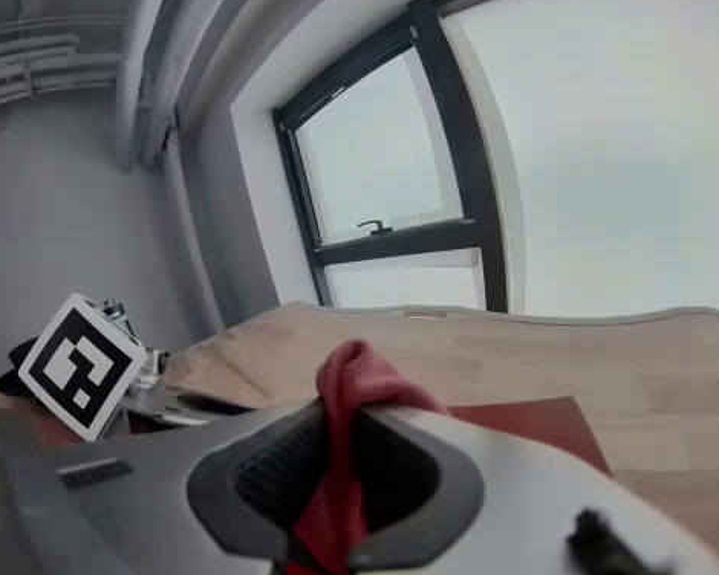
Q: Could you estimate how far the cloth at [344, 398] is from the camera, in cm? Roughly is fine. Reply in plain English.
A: 10 centimetres.
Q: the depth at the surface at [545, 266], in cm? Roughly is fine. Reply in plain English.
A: 68 centimetres from the camera.
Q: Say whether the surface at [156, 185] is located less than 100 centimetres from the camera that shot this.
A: No
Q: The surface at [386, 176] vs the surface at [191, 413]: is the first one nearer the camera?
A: No
